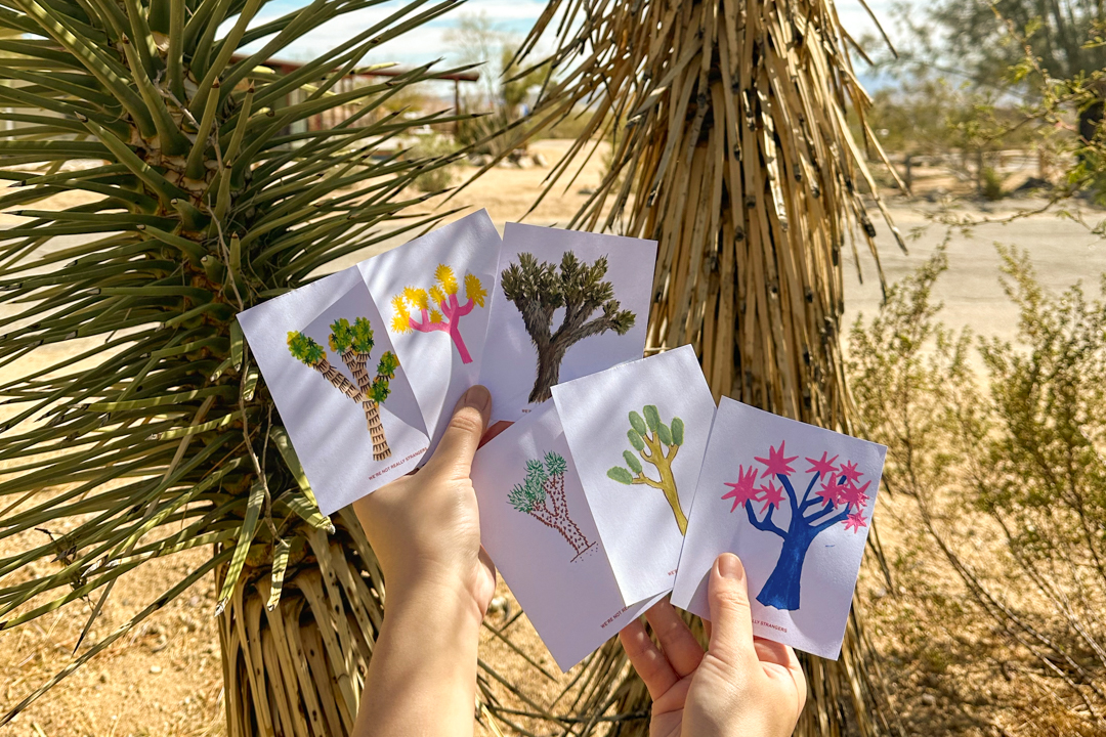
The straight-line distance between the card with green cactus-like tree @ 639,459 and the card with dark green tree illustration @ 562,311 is 9.0 cm.
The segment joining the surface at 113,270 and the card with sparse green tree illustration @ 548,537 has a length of 25.9 cm.
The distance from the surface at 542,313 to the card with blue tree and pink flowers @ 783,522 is 17.4 cm.
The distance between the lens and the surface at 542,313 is 52.7 cm.
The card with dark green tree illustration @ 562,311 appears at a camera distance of 52.7 cm.
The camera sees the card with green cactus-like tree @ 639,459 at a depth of 52.2 cm.
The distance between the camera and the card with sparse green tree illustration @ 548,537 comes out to 51.6 cm.
